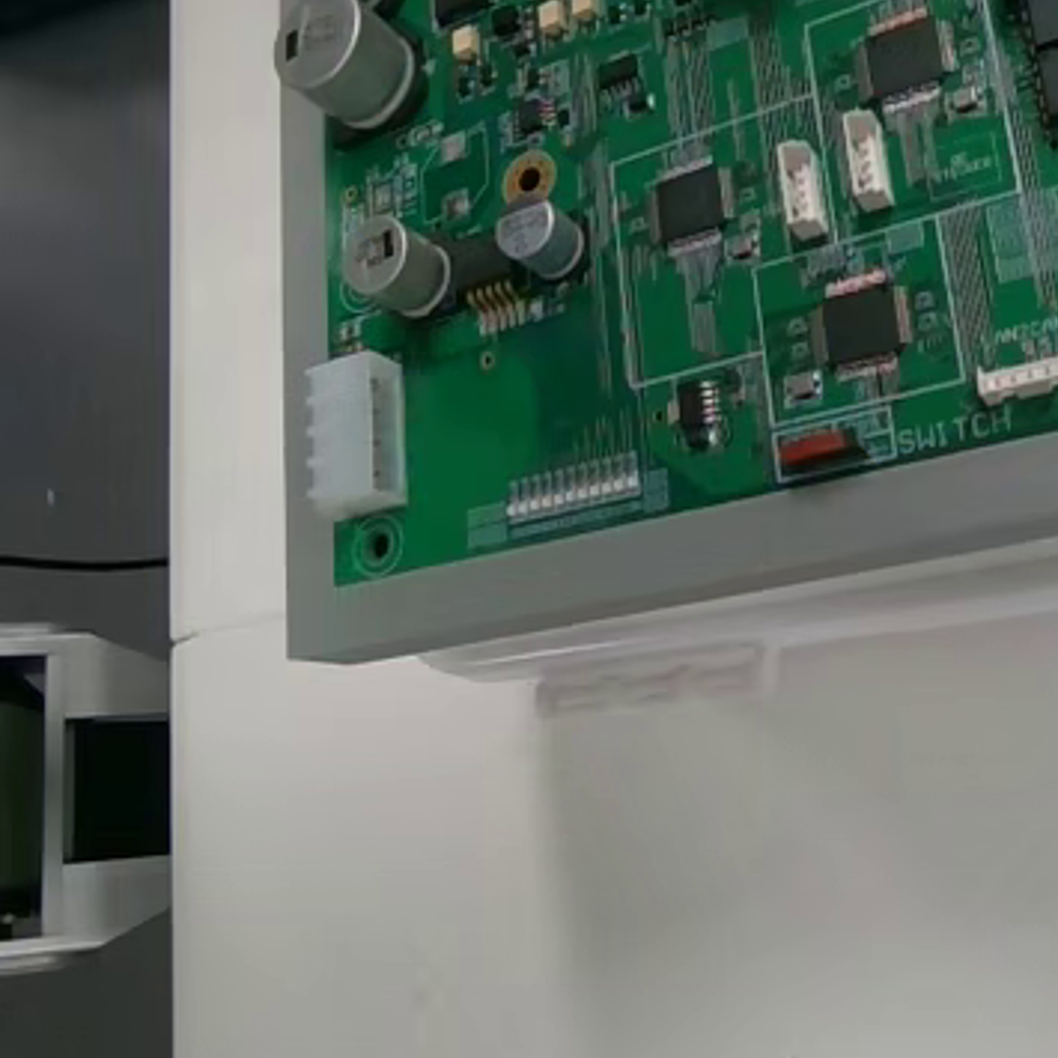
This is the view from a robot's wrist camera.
Seen in the photo, is the green circuit board at pixel (990, 248) positioned left or right of the white multi-pin housing at pixel (356, 418)? right
The green circuit board at pixel (990, 248) is the goal: which vertical direction on screen gets the white multi-pin housing at pixel (356, 418) there? up
Suppose the fingers open to 3 cm. Is the white multi-pin housing at pixel (356, 418) narrow enough to slip between them? Return a boolean. true
